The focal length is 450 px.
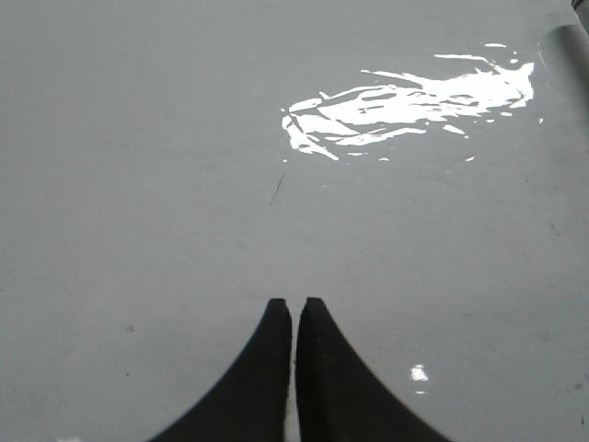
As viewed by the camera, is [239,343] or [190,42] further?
[190,42]

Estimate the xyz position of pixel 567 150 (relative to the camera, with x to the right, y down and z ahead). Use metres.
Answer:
(0.123, -0.023, 0.206)

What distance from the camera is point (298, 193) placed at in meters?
0.204

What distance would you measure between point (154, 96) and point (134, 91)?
10 millimetres

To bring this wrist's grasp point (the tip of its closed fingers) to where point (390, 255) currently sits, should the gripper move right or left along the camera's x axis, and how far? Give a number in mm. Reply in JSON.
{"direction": "right", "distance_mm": 41}

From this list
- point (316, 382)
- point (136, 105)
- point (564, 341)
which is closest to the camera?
point (316, 382)

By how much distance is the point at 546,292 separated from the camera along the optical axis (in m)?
0.182

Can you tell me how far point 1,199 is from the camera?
211mm

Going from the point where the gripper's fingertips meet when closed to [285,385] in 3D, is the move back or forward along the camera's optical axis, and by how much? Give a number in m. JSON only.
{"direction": "back", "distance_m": 0.041}

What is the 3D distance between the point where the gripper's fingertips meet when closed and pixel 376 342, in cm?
7.4

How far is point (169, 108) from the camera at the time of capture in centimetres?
22.3

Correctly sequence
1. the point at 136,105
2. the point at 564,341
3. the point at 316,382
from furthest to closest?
the point at 136,105
the point at 564,341
the point at 316,382

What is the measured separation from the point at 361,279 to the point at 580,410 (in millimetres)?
90

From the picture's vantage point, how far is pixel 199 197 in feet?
0.678

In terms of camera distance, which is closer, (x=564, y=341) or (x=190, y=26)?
(x=564, y=341)

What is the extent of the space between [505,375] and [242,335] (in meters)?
0.101

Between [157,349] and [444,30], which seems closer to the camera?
[157,349]

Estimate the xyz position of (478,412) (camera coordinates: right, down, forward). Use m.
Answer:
(0.067, 0.076, 0.167)

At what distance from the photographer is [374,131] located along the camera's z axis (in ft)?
0.697

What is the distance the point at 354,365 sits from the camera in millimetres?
83

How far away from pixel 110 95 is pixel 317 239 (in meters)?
0.126

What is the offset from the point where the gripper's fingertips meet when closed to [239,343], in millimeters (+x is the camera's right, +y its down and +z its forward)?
(-22, 24, 68)

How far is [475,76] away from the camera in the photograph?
220 mm

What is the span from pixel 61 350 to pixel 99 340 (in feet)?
0.052

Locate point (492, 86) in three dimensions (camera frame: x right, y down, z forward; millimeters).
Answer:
(94, -56, 218)

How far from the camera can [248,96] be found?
22.3 cm
